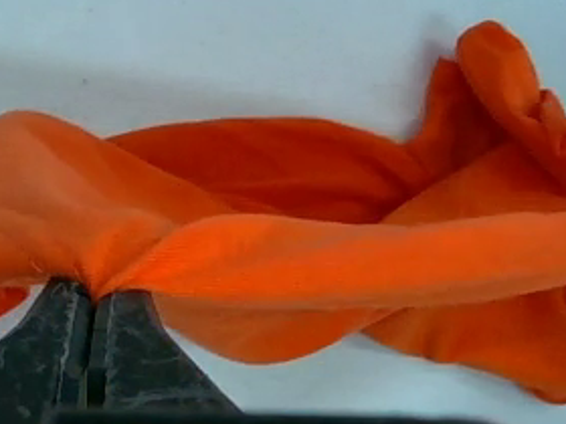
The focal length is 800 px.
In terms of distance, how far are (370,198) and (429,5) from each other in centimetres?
15.1

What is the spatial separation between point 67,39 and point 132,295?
350mm

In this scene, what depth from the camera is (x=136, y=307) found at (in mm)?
114

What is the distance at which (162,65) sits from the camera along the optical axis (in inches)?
18.41

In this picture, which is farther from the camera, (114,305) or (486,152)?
(486,152)

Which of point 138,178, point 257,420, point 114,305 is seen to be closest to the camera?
point 257,420

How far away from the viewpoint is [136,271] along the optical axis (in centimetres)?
13.9

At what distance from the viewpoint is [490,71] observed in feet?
1.800

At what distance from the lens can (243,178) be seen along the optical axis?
0.484 m

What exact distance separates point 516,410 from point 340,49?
28.4 centimetres

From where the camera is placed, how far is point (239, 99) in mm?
494

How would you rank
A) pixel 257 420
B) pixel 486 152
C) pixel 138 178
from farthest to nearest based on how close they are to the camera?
pixel 486 152
pixel 138 178
pixel 257 420

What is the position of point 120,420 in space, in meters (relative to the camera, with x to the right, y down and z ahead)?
(-0.007, 0.009, 0.035)

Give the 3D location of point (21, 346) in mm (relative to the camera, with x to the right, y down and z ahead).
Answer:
(-33, 17, 97)

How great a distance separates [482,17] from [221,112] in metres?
0.228

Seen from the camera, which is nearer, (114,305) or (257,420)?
(257,420)

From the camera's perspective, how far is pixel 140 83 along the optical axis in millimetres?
460

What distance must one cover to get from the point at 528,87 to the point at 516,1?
106 mm

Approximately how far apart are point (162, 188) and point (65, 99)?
7.6 centimetres

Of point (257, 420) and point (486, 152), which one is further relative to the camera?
point (486, 152)

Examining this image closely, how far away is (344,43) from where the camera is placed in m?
0.538

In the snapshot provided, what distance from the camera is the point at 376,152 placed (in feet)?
1.737

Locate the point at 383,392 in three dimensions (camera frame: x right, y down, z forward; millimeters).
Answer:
(63, 118, 541)
